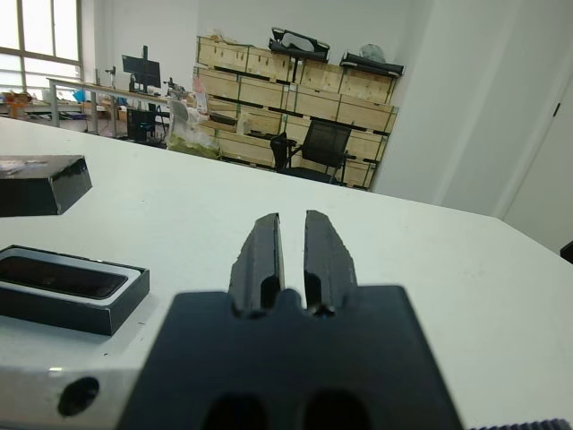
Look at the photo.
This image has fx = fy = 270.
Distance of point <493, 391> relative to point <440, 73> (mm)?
2776 millimeters

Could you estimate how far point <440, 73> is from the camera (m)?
2.269 meters

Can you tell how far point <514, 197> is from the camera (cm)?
244.2 centimeters

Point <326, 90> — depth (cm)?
269.0 centimeters

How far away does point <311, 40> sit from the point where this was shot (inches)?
99.4 inches

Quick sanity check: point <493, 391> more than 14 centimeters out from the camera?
yes

